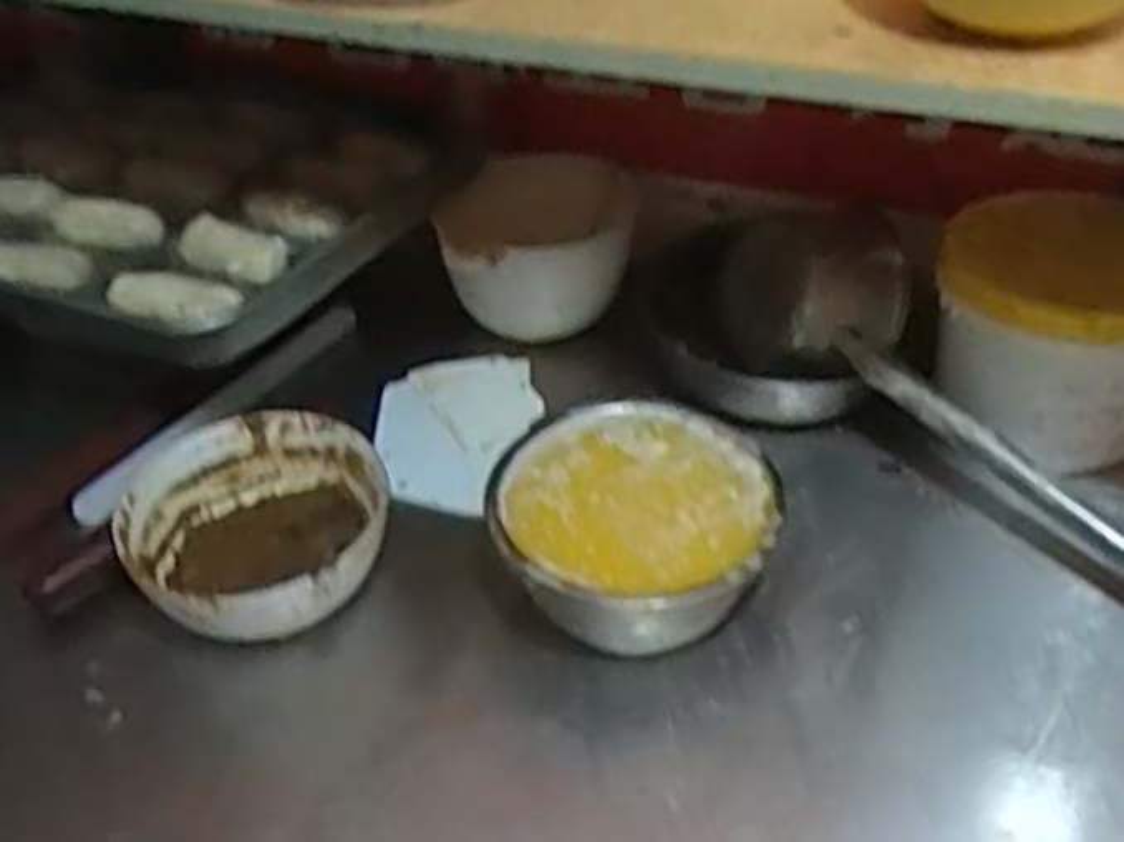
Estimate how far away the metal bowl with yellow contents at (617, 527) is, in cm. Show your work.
Edges: (486, 520), (783, 520)
Real size: about 20.4 cm
Apparent size = 783 - 486 = 297 px
Focal length: about 1160 px
Distance from the camera = focal length * real size / apparent size = 1160 * 20.4 / 297 = 79.7 cm
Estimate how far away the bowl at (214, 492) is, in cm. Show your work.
Edges: (109, 525), (386, 525)
Real size: about 19.5 cm
Apparent size = 386 - 109 = 277 px
Distance from the camera = focal length * real size / apparent size = 1160 * 19.5 / 277 = 81.7 cm
